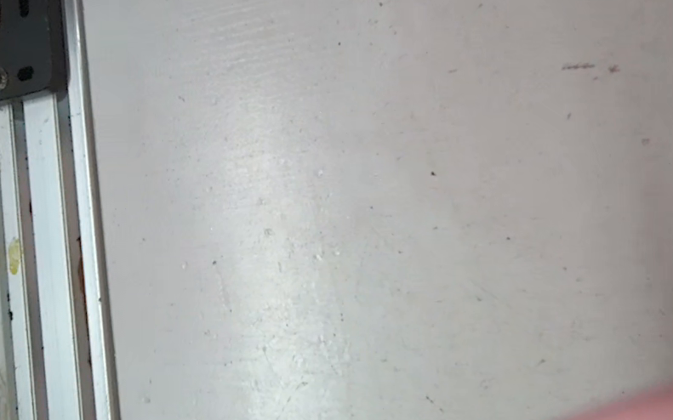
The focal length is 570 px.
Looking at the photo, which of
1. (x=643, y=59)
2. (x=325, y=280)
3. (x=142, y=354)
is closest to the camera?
(x=643, y=59)

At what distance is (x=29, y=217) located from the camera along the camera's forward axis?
0.928ft

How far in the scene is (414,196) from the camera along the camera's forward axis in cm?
23.4

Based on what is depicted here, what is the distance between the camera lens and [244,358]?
0.836 ft

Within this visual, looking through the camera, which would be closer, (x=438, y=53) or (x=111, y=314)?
(x=438, y=53)

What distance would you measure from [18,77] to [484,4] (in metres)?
0.222

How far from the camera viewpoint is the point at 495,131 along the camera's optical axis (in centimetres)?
22.6

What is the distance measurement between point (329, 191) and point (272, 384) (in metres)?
0.083

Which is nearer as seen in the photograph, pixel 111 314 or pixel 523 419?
pixel 523 419

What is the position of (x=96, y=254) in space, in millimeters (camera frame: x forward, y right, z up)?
(273, -120, -21)

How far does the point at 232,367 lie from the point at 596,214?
6.20 inches

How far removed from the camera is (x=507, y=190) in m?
0.226

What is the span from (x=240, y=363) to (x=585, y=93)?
0.565ft

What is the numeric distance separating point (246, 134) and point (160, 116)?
45 millimetres

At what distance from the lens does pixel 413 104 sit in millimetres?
233

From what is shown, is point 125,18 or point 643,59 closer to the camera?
point 643,59

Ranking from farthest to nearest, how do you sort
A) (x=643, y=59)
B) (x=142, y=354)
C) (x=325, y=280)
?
(x=142, y=354) > (x=325, y=280) > (x=643, y=59)

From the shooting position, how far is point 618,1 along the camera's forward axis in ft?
0.705

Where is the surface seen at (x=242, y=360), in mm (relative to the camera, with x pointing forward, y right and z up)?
(255, -43, -62)

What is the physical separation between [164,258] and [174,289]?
15mm

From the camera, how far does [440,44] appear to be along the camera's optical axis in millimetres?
230

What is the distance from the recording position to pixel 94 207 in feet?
0.893

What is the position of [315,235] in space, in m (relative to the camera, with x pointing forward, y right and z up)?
(0.245, -0.011, -0.010)
